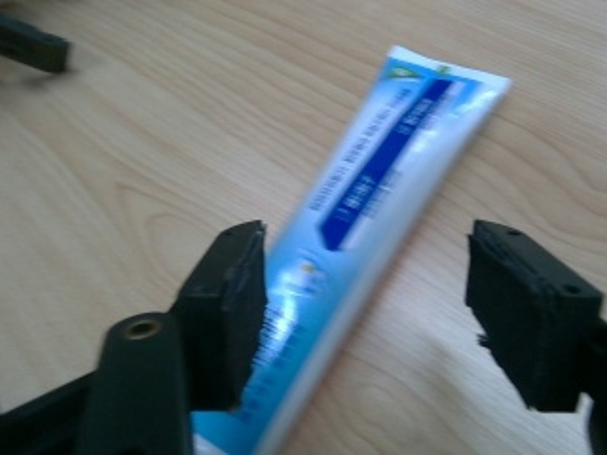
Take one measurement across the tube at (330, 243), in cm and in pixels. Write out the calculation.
Real size ≈ 3.7 cm
Opposite edges: (290, 218), (378, 274)
Apparent size = √((378 - 290)² + (274 - 218)²) = 104 px
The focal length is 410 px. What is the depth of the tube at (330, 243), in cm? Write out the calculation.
Depth = focal length · real size / apparent size = 410 · 3.7 / 104 = 14.6 cm
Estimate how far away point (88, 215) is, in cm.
19.9
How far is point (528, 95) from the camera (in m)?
0.19
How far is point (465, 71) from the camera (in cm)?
19.7
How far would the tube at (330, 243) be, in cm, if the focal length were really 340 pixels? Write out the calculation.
Depth = focal length · real size / apparent size = 340 · 3.7 / 104 = 12.1 cm
